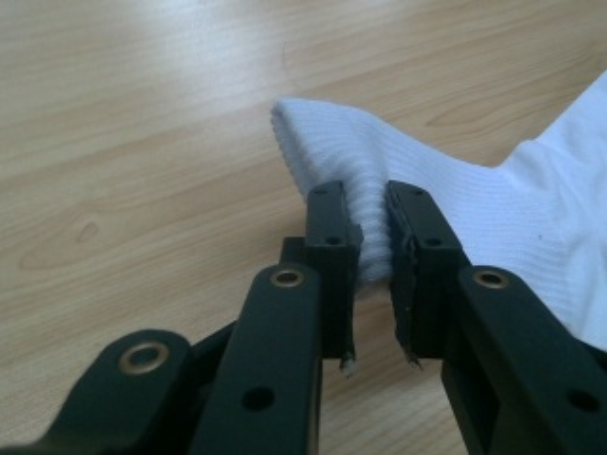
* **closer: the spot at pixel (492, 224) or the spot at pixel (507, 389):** The spot at pixel (507, 389).
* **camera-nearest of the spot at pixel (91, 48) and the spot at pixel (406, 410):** The spot at pixel (406, 410).
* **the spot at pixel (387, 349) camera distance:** 138 mm.
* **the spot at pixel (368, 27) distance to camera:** 243 mm.
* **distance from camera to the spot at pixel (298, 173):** 142 mm.
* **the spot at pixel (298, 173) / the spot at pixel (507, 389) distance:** 100 mm.
